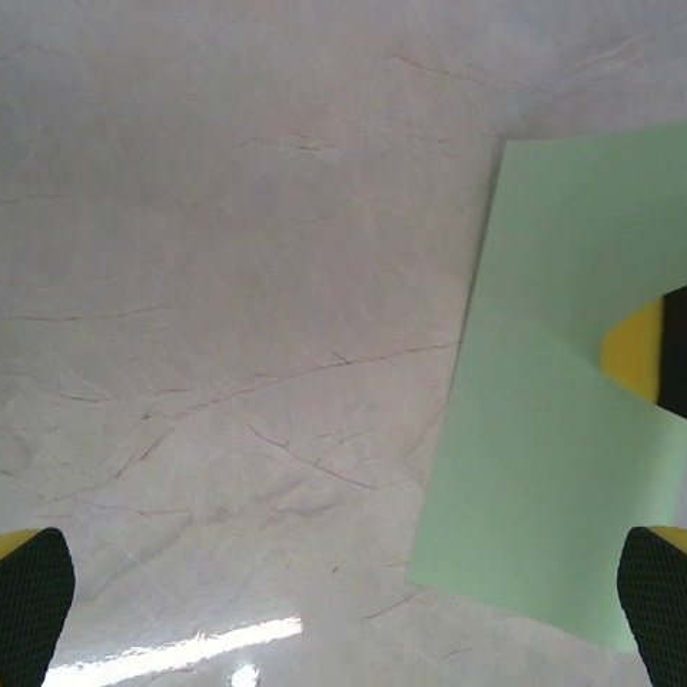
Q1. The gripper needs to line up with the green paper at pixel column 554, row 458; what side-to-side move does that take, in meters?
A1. right by 0.086 meters

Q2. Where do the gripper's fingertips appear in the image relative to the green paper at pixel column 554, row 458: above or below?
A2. below

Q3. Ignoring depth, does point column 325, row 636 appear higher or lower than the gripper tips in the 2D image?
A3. lower

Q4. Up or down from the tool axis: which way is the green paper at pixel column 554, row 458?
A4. down

